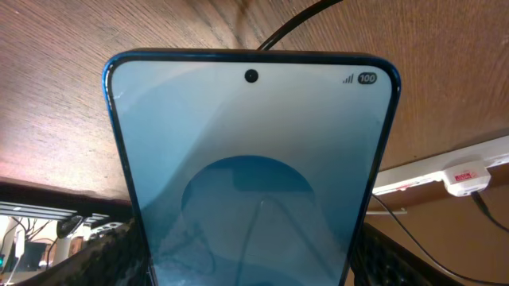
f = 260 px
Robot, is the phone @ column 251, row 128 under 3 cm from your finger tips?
No
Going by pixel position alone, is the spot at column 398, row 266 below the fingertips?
Yes
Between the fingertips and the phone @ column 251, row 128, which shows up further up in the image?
The phone @ column 251, row 128
